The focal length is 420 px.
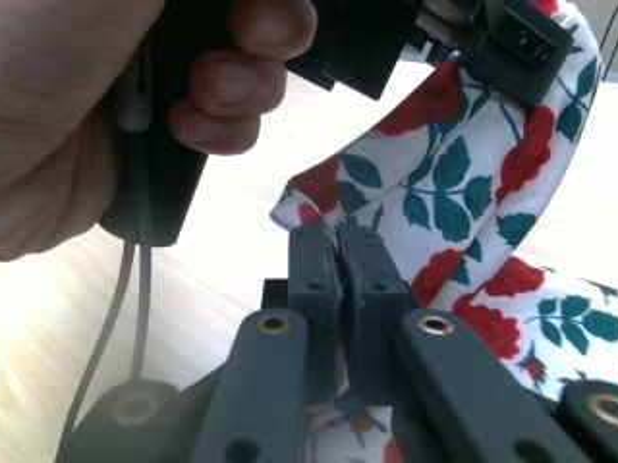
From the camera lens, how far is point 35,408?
8.66 inches

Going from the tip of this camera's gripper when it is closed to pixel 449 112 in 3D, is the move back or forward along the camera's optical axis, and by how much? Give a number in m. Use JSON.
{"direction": "forward", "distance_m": 0.031}

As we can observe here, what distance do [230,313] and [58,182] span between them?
0.181 metres

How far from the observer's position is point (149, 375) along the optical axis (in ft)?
0.746

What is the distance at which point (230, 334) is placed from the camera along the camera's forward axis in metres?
0.242

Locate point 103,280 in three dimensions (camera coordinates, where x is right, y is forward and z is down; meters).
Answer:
(-0.145, 0.290, 0.035)

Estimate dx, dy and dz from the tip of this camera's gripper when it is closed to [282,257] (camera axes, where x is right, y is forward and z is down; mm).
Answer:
(-23, 174, 11)

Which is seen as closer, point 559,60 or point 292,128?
point 559,60

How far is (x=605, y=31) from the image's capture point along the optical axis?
1.212 metres

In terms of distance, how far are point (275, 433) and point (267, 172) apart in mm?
329

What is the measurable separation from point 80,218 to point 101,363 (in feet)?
0.574

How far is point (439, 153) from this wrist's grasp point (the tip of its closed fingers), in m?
0.063

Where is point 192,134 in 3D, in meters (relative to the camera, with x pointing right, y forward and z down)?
(-0.027, 0.095, -0.022)

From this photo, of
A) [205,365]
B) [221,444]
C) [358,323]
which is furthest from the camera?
[205,365]

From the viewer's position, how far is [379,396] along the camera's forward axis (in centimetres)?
9.7

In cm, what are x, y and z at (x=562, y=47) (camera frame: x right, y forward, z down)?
(7.7, 12.9, -5.6)

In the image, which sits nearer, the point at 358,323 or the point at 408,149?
the point at 358,323

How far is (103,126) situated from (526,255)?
0.824ft

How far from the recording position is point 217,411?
2.44 inches

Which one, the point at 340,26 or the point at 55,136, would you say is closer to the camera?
the point at 55,136

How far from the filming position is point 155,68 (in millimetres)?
94

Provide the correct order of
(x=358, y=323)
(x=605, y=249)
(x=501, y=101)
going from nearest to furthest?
(x=358, y=323), (x=501, y=101), (x=605, y=249)

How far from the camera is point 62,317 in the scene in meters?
0.269

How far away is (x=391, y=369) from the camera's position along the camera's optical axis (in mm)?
95

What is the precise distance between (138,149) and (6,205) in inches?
1.30

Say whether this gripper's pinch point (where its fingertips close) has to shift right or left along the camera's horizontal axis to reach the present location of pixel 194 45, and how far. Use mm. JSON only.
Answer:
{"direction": "left", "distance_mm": 31}
